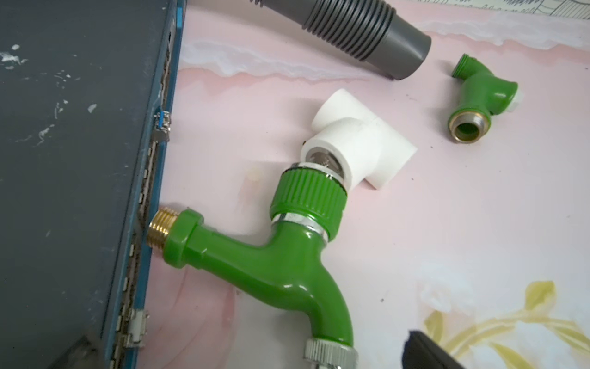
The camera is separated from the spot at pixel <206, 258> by 15 centimeters.
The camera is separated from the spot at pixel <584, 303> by 21 centimeters.
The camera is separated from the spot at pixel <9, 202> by 11 centimeters.
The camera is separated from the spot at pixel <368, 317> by 17 centimeters.
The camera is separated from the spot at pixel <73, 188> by 12 centimeters.
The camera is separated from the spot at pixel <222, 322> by 15 centimeters.
